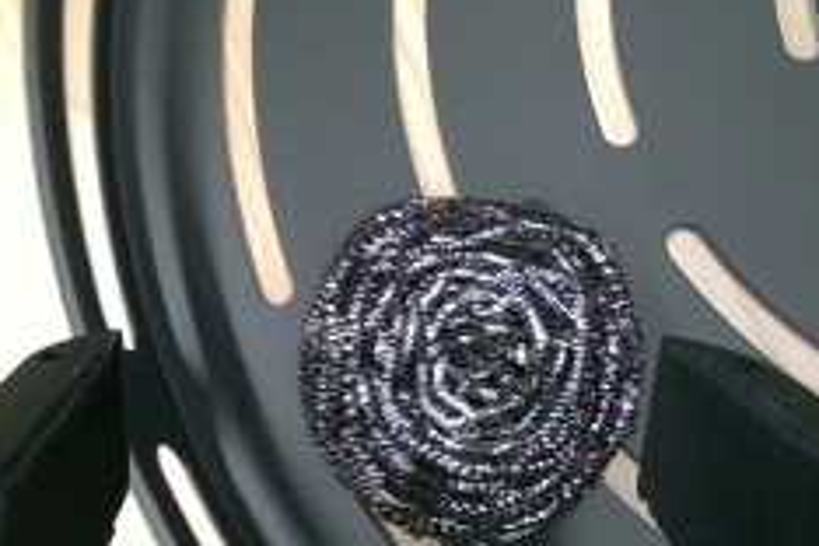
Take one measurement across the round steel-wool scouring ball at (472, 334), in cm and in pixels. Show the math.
Real size: about 5.6 cm
Edges: (472, 201), (472, 540)
Apparent size = 540 - 201 = 339 px
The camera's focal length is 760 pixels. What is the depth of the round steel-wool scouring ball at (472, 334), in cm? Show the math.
Depth = focal length * real size / apparent size = 760 * 5.6 / 339 = 12.6 cm
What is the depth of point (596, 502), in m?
0.151
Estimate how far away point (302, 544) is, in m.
0.159
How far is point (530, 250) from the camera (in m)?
0.121
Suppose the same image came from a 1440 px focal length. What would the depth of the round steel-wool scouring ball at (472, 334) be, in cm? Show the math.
Depth = focal length * real size / apparent size = 1440 * 5.6 / 339 = 23.8 cm
